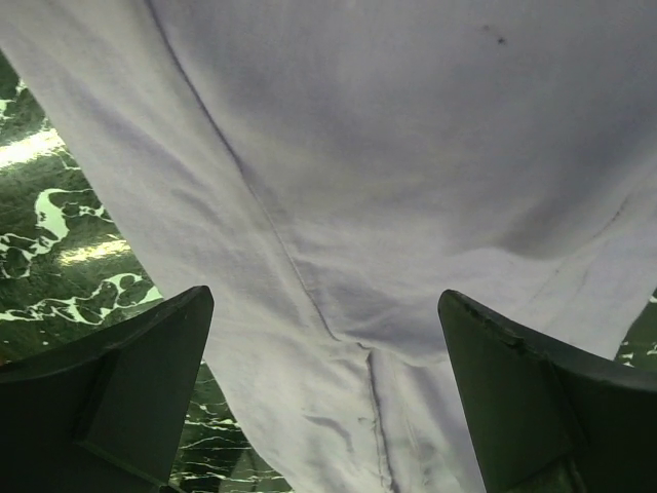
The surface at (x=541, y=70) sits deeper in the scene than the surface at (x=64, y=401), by 56 millimetres.
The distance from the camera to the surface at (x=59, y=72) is 139 millimetres.
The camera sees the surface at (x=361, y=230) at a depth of 176 millimetres.
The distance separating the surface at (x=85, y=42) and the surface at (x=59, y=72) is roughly 19 millimetres.
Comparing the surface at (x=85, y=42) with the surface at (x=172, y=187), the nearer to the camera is the surface at (x=85, y=42).
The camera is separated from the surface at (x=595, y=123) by 135 millimetres.
